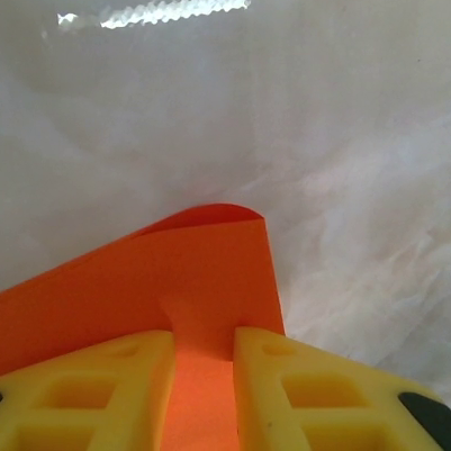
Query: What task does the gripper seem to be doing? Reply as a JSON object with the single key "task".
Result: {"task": "handling or folding a thin sheet"}
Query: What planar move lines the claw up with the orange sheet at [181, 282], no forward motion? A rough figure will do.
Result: I'd say 0 centimetres left and 2 centimetres up.
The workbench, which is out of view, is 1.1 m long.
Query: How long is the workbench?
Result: The workbench is 1.1 m long.
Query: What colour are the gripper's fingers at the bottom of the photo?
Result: Yellow
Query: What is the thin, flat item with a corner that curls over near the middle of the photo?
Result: A folded sheet, perhaps paper or cloth
